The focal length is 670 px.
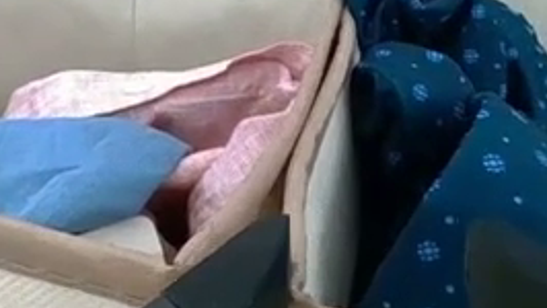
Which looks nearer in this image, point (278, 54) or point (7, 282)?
point (7, 282)

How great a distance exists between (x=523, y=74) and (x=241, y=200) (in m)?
0.136

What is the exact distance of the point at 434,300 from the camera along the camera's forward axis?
15.1 centimetres

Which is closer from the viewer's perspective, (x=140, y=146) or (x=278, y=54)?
(x=140, y=146)

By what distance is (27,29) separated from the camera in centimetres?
42.3

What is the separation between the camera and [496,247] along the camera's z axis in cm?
8.9

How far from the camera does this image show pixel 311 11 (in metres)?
0.375

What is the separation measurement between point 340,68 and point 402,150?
32mm

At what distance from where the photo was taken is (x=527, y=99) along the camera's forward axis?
225 millimetres

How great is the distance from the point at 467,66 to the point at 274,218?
0.139 meters

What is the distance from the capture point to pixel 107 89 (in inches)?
12.55

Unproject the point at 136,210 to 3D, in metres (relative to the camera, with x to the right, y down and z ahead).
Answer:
(-0.049, 0.020, 0.243)

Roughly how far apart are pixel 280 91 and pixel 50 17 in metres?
0.183

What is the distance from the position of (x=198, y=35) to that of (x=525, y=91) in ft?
0.738

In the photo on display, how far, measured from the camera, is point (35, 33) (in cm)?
42.3

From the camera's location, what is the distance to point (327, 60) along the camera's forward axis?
0.186 m

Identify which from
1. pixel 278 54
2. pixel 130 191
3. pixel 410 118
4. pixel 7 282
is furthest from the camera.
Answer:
pixel 278 54

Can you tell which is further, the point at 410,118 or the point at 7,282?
the point at 410,118

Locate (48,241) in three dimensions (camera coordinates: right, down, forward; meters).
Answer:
(-0.040, 0.015, 0.120)

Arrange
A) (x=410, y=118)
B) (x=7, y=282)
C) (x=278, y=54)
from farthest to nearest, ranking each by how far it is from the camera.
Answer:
(x=278, y=54) → (x=410, y=118) → (x=7, y=282)

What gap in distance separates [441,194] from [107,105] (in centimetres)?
19.7

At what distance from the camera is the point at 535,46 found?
0.237 m

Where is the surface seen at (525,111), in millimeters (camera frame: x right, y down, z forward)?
(87, -15, 227)
